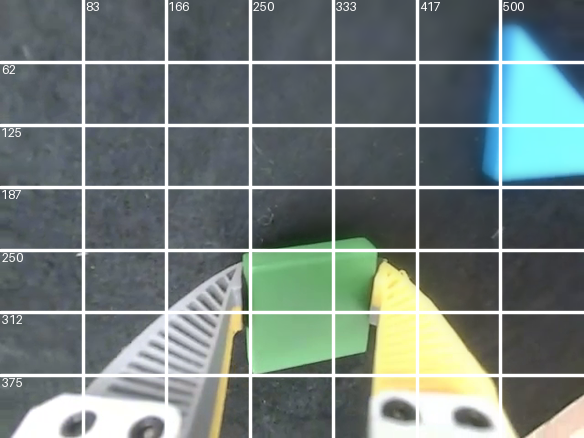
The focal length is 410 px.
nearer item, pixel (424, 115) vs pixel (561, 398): Pixel (424, 115).
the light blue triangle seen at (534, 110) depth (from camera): 94 mm.
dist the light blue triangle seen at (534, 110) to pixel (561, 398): 106 mm.
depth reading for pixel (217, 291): 108 mm.
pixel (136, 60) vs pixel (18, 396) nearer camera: Pixel (136, 60).
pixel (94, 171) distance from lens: 106 mm.
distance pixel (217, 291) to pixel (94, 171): 44 mm.
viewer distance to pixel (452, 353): 90 mm.
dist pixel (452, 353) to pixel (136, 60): 95 mm.
